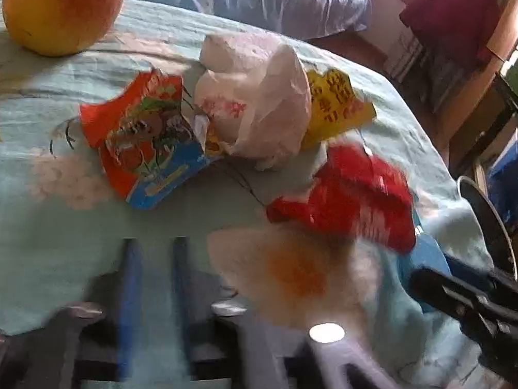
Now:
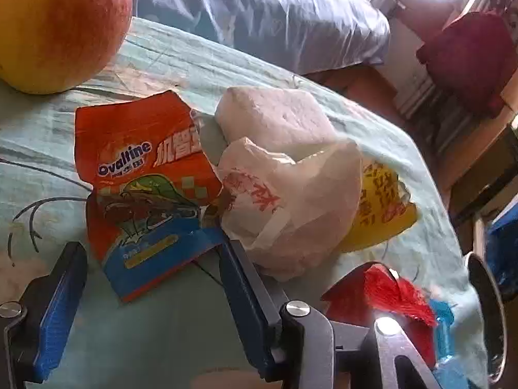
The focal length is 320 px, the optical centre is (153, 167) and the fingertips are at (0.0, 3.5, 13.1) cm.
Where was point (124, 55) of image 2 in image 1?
[121, 25]
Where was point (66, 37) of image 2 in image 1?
[79, 4]
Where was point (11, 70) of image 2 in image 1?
[37, 34]
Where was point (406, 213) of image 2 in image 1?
[364, 109]
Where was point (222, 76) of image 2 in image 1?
[203, 34]
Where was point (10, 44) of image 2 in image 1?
[36, 12]
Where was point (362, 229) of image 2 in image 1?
[328, 124]
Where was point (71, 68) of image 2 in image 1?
[84, 29]
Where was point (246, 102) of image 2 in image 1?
[221, 42]
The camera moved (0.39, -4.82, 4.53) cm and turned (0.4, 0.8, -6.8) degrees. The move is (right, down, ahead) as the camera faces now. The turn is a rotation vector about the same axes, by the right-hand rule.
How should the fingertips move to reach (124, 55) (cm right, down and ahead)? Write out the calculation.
In image 1: (121, 25)
Lens distortion: too large to triangulate
Estimated depth ≈ 22.2 cm
Right of the camera ≈ -2.1 cm
Down from the camera ≈ -8.1 cm
From the fingertips = (right, down, depth) - fingertips = (-2.1, -8.1, 22.2) - (0.0, 3.5, 13.1) = (-2.1, -11.6, 9.1) cm
Is that point where the fingertips would close? no
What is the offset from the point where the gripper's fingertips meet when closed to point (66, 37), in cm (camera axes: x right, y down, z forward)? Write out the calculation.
In image 1: (79, 4)
Lens distortion: too large to triangulate
Estimated depth ≈ 14.1 cm
Right of the camera ≈ -4.2 cm
Down from the camera ≈ -6.2 cm
From the fingertips = (right, down, depth) - fingertips = (-4.2, -6.2, 14.1) - (0.0, 3.5, 13.1) = (-4.2, -9.7, 1.0) cm
Is that point where the fingertips would close? no
